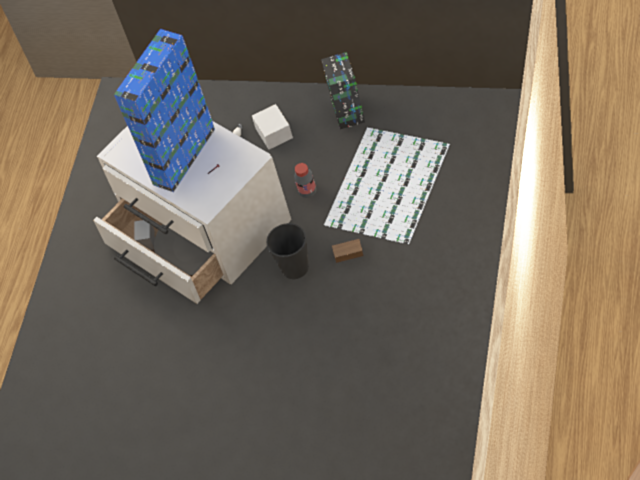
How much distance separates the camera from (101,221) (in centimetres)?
346.4

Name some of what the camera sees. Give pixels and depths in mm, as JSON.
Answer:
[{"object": "bottle", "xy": [304, 181], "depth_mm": 3496}, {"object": "box", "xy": [165, 110], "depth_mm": 3168}]

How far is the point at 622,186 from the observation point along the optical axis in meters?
4.291

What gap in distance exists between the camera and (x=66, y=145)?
4.724 m

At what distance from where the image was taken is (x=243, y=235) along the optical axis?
338.3 cm

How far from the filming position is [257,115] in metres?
3.647

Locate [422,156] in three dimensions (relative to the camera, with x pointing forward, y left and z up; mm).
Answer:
(3560, -244, 198)

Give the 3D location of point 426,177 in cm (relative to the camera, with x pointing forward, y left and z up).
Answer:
(352.3, -25.0, 14.7)

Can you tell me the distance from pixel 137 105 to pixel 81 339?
64.2cm

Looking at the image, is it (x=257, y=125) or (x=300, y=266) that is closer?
(x=300, y=266)

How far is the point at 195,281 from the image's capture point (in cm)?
336.1

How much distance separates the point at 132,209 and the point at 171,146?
218 mm

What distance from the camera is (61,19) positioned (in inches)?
182.49

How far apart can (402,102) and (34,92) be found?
5.458ft

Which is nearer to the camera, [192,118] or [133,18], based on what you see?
[192,118]

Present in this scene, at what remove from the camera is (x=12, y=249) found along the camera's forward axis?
4.524 meters

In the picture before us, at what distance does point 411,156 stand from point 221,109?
0.514 meters

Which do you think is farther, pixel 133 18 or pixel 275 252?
pixel 133 18
